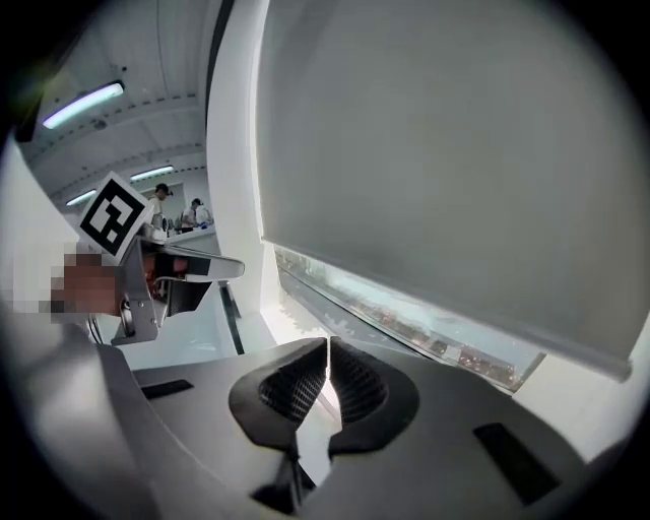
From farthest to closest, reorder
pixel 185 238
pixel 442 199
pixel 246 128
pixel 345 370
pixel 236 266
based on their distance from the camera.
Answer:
pixel 185 238 > pixel 246 128 > pixel 236 266 > pixel 442 199 > pixel 345 370

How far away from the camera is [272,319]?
0.583 meters

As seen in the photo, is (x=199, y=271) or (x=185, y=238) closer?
(x=199, y=271)

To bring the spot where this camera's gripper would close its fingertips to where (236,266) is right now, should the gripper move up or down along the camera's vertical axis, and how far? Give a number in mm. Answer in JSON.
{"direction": "up", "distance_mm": 45}

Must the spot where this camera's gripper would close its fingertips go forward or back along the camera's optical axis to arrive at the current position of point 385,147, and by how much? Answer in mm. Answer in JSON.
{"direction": "forward", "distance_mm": 37}

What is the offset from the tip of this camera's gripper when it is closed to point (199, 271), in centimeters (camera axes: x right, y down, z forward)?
(-13.1, -4.1, 3.2)

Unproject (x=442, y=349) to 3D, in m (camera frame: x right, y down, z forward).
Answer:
(0.297, 0.230, 0.308)

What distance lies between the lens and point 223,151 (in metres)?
0.421

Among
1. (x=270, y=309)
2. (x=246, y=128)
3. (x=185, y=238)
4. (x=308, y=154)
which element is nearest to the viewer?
(x=308, y=154)

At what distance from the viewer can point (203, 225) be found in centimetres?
119.6

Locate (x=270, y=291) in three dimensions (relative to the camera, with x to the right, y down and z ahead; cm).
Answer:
(-25.5, 14.2, 66.8)

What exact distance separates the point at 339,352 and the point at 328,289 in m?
0.599

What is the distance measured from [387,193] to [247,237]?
1.802 feet

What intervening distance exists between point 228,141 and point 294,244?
47.5 centimetres

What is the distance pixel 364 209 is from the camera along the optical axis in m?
0.195

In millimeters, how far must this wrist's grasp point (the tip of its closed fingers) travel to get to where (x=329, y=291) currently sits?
570

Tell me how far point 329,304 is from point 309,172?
0.467 m

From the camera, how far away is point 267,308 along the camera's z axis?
0.656m

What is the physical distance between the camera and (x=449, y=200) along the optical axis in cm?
11.6

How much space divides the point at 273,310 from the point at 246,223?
1.248ft

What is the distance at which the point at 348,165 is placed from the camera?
188 mm

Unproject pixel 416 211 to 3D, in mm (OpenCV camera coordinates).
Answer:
(94, -51, 144)

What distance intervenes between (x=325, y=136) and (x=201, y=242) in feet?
4.971

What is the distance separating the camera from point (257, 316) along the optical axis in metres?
0.602

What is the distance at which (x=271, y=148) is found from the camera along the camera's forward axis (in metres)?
0.358

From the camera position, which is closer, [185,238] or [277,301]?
[277,301]

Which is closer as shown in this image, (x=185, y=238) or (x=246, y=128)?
(x=246, y=128)
